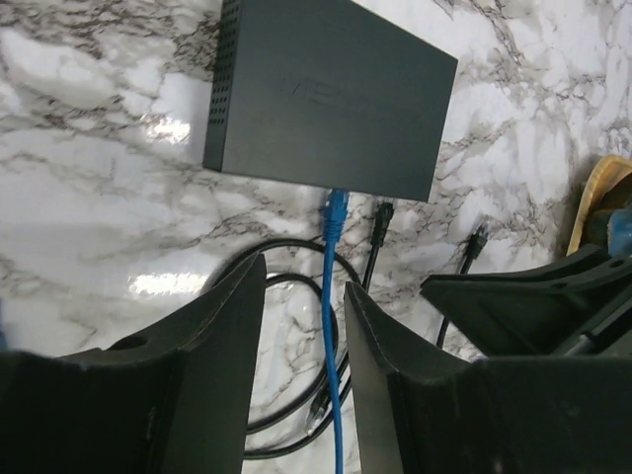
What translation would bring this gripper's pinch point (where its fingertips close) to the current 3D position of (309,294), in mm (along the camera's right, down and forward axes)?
(0, 17, 115)

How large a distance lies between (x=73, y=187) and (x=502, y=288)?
0.241 m

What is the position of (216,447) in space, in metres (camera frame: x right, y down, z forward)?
(-0.022, 0.044, 0.083)

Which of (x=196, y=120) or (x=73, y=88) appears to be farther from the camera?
(x=196, y=120)

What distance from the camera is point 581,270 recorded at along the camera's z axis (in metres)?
0.250

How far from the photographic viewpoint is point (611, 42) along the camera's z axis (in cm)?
45.2

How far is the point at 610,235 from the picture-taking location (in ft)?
1.442

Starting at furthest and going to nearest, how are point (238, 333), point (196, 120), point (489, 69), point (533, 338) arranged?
1. point (489, 69)
2. point (533, 338)
3. point (196, 120)
4. point (238, 333)

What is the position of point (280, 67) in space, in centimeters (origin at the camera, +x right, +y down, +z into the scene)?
(-1.8, -8.4, 18.5)

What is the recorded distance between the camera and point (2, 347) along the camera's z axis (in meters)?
0.164

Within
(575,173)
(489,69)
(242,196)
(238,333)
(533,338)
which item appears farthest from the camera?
(575,173)

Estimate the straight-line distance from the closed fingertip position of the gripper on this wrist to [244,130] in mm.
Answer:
83

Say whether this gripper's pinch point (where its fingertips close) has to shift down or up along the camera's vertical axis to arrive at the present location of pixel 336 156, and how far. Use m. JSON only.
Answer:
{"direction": "up", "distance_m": 0.067}

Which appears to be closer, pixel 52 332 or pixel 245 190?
pixel 52 332

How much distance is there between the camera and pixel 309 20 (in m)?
0.188

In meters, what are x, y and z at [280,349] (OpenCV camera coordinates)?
(-0.025, 0.072, 0.261)

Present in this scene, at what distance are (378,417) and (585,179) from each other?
0.558 meters

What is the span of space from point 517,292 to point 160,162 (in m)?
0.219

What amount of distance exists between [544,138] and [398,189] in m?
0.255

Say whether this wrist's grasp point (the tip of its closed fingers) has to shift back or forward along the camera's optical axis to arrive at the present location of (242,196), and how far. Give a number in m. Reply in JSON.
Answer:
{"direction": "forward", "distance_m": 0.068}

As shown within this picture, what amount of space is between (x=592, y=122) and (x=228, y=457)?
56.1cm

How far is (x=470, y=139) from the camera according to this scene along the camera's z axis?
1.085ft

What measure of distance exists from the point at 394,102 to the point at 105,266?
0.605 feet

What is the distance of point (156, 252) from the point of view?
0.197 metres

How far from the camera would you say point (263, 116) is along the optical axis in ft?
0.610

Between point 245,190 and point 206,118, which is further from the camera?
point 245,190

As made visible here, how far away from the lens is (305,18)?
0.187 meters
